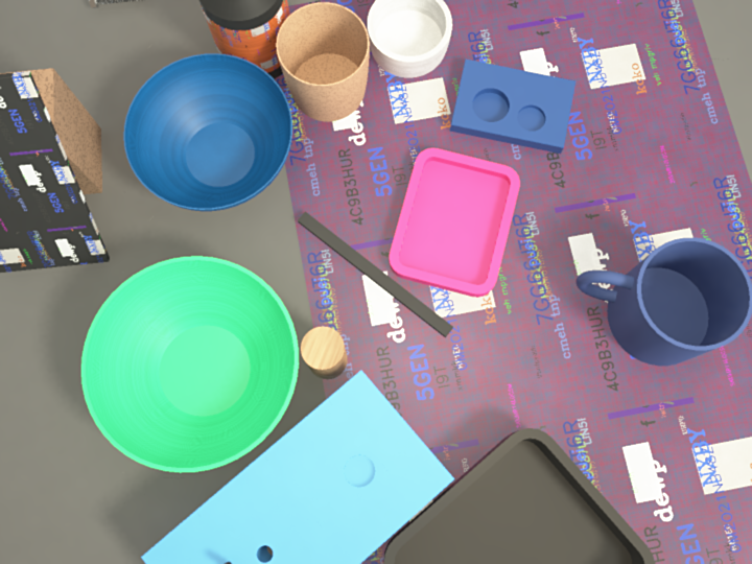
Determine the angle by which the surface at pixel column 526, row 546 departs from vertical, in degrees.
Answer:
90°
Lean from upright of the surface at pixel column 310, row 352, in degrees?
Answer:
90°
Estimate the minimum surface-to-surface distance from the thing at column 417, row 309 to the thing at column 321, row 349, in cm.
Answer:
5.8 cm
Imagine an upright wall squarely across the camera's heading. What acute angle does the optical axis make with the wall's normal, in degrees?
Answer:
76°
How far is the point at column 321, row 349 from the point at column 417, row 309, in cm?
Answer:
10.1 cm
